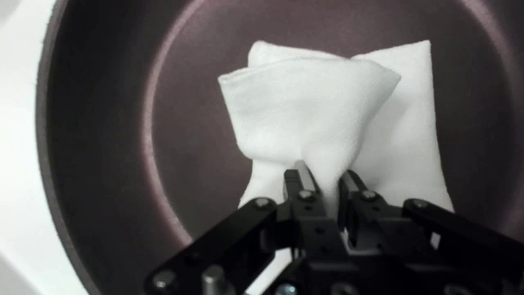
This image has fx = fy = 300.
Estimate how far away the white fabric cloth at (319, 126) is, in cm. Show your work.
Physical size ~ 10.8 cm
Edge pixels: (234, 132), (434, 120)
Size in pixels = sqrt((434 - 234)**2 + (132 - 120)**2) = 200 px
Depth = focal length * physical size / size in pixels = 300 * 10.8 / 200 = 16.2 cm
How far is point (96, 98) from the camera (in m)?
0.188
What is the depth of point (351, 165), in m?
0.161
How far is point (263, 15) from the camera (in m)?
0.198
